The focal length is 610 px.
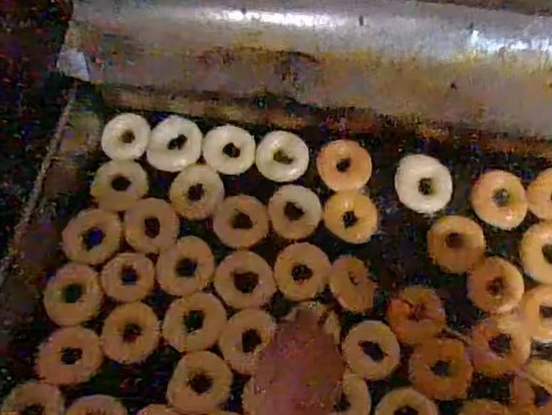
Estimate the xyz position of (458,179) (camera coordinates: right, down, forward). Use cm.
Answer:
(24.1, -3.8, 78.7)

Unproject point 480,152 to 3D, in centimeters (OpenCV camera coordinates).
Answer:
(26.7, -7.3, 77.5)

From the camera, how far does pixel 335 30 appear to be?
30.52 inches

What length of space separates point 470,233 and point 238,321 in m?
0.317

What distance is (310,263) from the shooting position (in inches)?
31.42

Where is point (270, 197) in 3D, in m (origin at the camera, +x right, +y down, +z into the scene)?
(-0.006, -0.014, 0.838)

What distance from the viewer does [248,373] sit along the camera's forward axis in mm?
769

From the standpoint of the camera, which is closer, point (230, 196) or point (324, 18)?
point (324, 18)

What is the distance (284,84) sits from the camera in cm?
82.7

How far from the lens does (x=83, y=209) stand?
856 millimetres

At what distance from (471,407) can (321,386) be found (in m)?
0.182

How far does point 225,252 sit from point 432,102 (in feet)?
1.093

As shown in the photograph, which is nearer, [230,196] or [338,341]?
[338,341]

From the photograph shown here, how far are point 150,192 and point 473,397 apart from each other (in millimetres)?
496

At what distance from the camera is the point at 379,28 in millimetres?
757

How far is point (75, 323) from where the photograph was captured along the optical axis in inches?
31.95

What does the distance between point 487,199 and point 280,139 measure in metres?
0.294

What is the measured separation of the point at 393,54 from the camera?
767 millimetres

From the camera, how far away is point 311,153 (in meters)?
0.839

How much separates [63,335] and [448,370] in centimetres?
47.1
